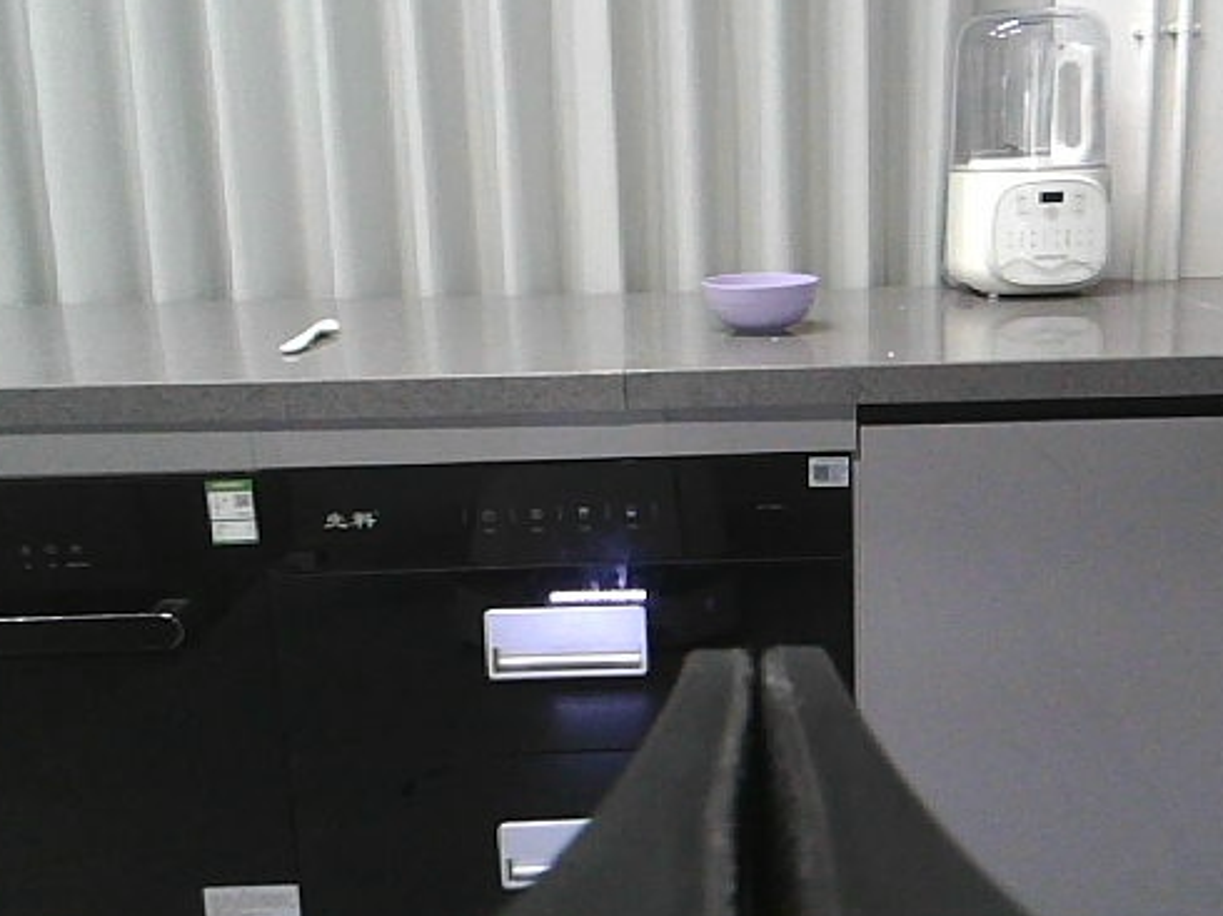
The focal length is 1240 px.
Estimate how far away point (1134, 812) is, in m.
1.314
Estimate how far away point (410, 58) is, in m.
1.723
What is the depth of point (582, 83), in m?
1.746
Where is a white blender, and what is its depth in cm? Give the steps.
Location: (1029, 180)
Edges: (1028, 13), (1028, 293)
Apparent size = 293 - 13 = 280 px
Real size ≈ 35.7 cm
Depth = focal length · real size / apparent size = 1240 · 35.7 / 280 = 158.1 cm
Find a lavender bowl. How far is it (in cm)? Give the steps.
Location: (747, 300)
Edges: (707, 302), (812, 302)
Apparent size = 812 - 707 = 105 px
Real size ≈ 11.6 cm
Depth = focal length · real size / apparent size = 1240 · 11.6 / 105 = 137.0 cm
